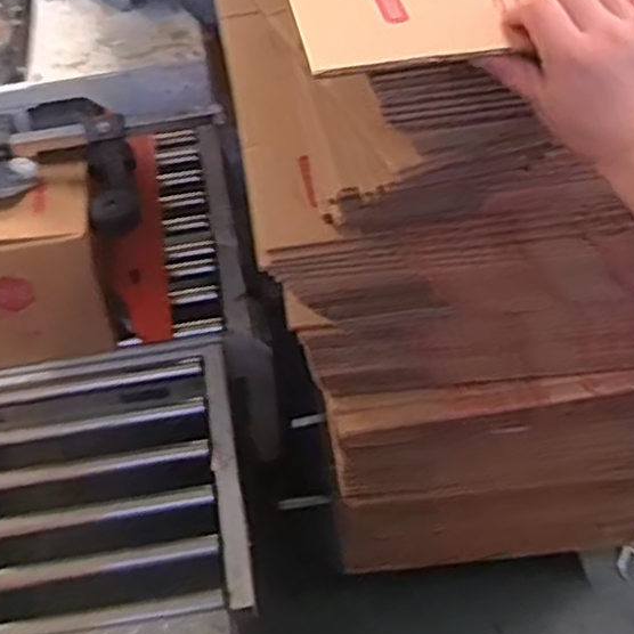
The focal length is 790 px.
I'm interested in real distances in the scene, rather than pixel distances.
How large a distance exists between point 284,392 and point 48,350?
20.01 inches

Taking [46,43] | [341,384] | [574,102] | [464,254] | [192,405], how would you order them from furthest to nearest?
[192,405] > [46,43] > [341,384] > [464,254] > [574,102]

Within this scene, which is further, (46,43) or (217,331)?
(217,331)

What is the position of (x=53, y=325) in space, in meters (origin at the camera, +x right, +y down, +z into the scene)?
(-0.442, 0.015, 1.292)

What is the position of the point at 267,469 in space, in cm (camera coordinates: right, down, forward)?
(-10.9, 32.8, 172.4)

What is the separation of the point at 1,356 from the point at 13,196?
1.010 ft

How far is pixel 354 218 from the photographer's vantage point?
724 millimetres

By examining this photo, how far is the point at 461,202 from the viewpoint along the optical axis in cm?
73.7

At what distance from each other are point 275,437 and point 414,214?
103.6 cm

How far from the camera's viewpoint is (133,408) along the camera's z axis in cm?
142.4

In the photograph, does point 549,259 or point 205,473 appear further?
point 205,473

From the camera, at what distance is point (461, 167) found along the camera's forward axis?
0.645 metres

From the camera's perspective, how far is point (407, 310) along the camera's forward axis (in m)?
0.883

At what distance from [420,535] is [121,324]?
2.344ft

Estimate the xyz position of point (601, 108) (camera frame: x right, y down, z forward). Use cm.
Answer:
(17.0, -12.6, 48.8)

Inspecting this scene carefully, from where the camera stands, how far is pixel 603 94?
481 mm

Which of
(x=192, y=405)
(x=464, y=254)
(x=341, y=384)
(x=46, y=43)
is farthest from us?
(x=192, y=405)

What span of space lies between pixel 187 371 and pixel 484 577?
79.8 cm

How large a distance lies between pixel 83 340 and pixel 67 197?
271 millimetres

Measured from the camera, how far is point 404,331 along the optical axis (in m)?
0.917

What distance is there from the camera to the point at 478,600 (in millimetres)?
1684

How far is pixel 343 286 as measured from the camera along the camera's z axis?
2.673 feet

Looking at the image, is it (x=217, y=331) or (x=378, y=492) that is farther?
(x=217, y=331)
